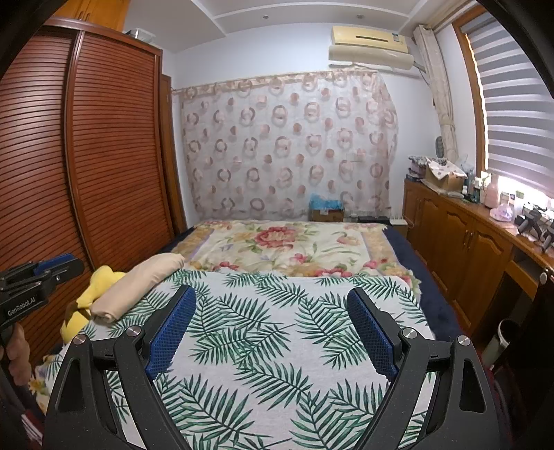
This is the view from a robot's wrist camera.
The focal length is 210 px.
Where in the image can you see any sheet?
(x=277, y=329)
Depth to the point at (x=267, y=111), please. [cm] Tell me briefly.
Approximately 187cm.
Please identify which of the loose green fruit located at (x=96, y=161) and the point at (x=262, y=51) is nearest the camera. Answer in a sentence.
I can't find the loose green fruit in this picture.
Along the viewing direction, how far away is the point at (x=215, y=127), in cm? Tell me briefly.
Maybe 199cm.
